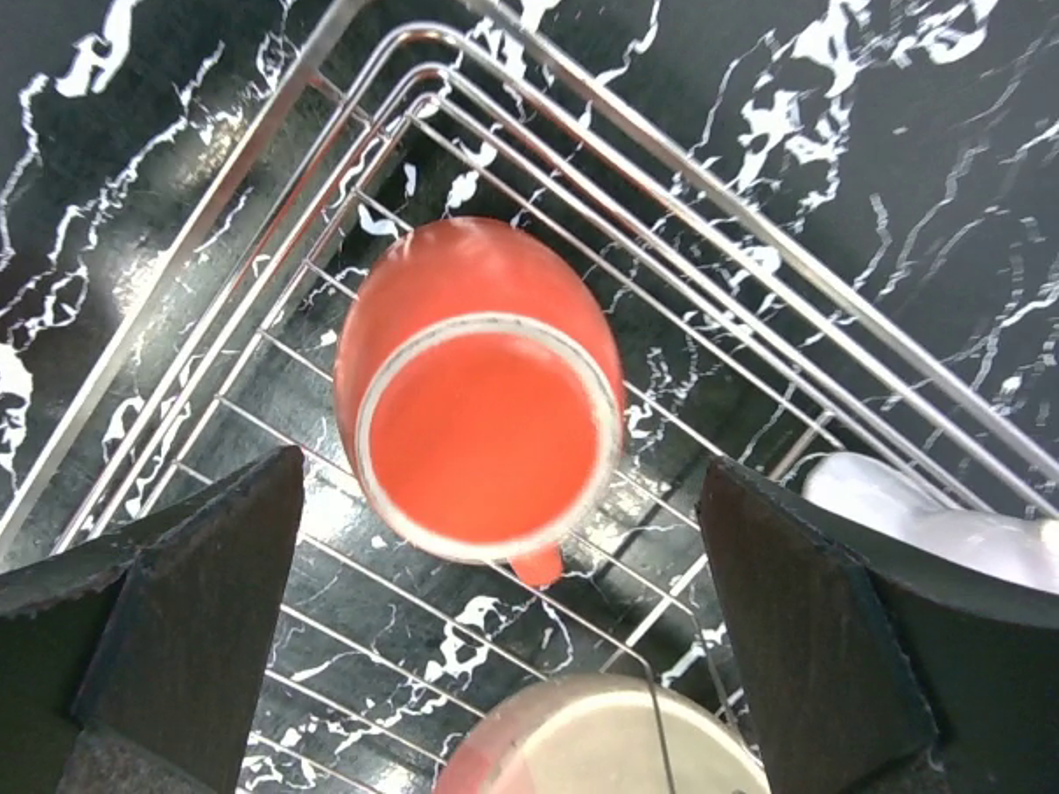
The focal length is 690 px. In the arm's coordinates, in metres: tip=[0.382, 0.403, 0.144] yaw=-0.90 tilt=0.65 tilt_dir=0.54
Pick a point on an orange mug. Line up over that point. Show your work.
Orange mug: pixel (481, 418)
Going straight down, the gripper lands at: (495, 465)
Error right in the image: about -0.003 m
Error up in the image: about 0.011 m
Image right, in the arm's axes = (cos(yaw), sin(yaw)) = (cos(-0.90), sin(-0.90)) = (0.622, -0.783)
Image up, in the arm's axes = (-sin(yaw), cos(yaw)) = (0.783, 0.622)
Move = error right * image right + error up * image up = -0.003 * (0.622, -0.783) + 0.011 * (0.783, 0.622) = (0.007, 0.009) m
Goal = tip + move = (0.382, 0.403) + (0.007, 0.009) = (0.389, 0.412) m
Length of the move = sqrt(0.007^2 + 0.009^2) = 0.011 m
Lined up before moving (within 0.02 m)? 0.011 < 0.02, so yes
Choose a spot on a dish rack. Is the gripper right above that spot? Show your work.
Dish rack: pixel (195, 237)
Going straight down, the gripper lands at: (495, 465)
Error right in the image: about -0.100 m
Error up in the image: about 0.049 m
Image right, in the arm's axes = (cos(yaw), sin(yaw)) = (cos(-0.90), sin(-0.90)) = (0.622, -0.783)
Image up, in the arm's axes = (-sin(yaw), cos(yaw)) = (0.783, 0.622)
Move = error right * image right + error up * image up = -0.100 * (0.622, -0.783) + 0.049 * (0.783, 0.622) = (-0.024, 0.109) m
Goal = tip + move = (0.382, 0.403) + (-0.024, 0.109) = (0.358, 0.512) m
Length of the move = sqrt((-0.024)^2 + 0.109^2) = 0.112 m
Lined up (within 0.02 m)? 0.112 >= 0.02, so no
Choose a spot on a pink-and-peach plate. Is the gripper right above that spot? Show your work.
Pink-and-peach plate: pixel (602, 742)
Going straight down, the gripper lands at: (495, 465)
Error right in the image: about 0.043 m
Error up in the image: about -0.135 m
Image right, in the arm's axes = (cos(yaw), sin(yaw)) = (cos(-0.90), sin(-0.90)) = (0.622, -0.783)
Image up, in the arm's axes = (-sin(yaw), cos(yaw)) = (0.783, 0.622)
Move = error right * image right + error up * image up = 0.043 * (0.622, -0.783) + (-0.135) * (0.783, 0.622) = (-0.079, -0.118) m
Goal = tip + move = (0.382, 0.403) + (-0.079, -0.118) = (0.303, 0.285) m
Length of the move = sqrt((-0.079)^2 + (-0.118)^2) = 0.142 m
Lined up (within 0.02 m)? 0.142 >= 0.02, so no
